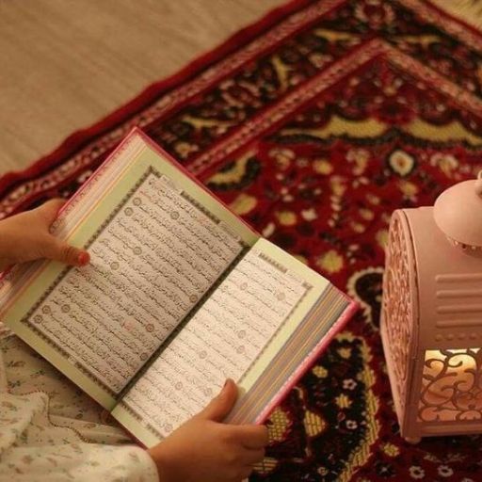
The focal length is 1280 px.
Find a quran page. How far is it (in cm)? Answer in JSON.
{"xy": [223, 342], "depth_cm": 105.3}
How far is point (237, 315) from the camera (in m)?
1.055
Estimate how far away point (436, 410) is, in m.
1.153
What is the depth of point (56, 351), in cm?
106.7
